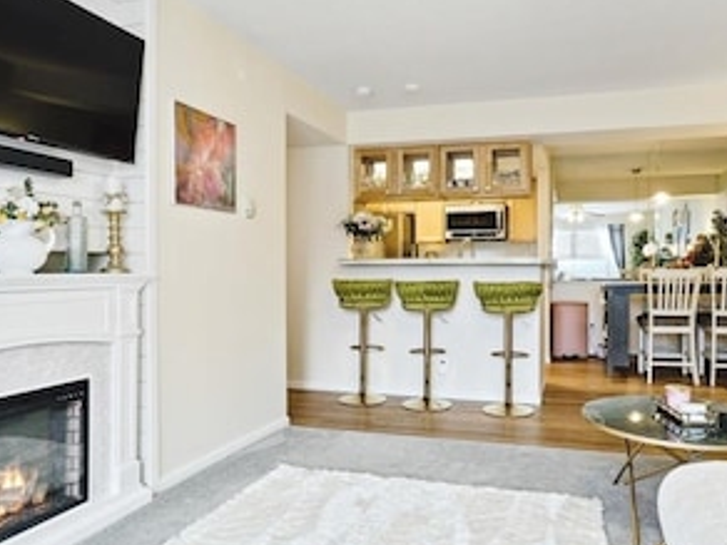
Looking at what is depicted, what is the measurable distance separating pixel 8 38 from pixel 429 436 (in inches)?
116

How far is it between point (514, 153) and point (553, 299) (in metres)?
2.48

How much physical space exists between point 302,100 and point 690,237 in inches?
224

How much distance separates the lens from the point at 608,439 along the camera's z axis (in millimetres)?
3572

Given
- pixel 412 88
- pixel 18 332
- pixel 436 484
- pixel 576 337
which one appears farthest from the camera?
pixel 576 337

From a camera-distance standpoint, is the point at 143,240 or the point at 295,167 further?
the point at 295,167

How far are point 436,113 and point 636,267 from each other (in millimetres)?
3822

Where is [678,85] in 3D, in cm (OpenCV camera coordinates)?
(235, -138, 411)

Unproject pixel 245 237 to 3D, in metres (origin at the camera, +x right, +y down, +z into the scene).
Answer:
(-0.68, -0.23, 3.77)

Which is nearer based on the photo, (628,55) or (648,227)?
(628,55)

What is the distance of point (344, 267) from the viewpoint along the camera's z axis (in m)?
5.22

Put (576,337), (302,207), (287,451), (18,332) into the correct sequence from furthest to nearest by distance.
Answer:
(576,337), (302,207), (287,451), (18,332)

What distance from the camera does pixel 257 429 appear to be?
12.7ft

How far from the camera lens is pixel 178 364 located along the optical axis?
3185mm

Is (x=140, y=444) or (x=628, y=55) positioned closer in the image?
(x=140, y=444)

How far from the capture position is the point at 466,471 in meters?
3.12

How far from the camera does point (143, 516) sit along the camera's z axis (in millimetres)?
2744

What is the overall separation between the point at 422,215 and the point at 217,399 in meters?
3.05

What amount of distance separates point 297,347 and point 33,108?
337 cm

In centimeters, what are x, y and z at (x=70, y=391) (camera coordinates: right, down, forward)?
(-115, 47, 261)

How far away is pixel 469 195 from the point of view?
505 cm

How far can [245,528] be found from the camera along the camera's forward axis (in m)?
2.48

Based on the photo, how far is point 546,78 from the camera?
407 cm
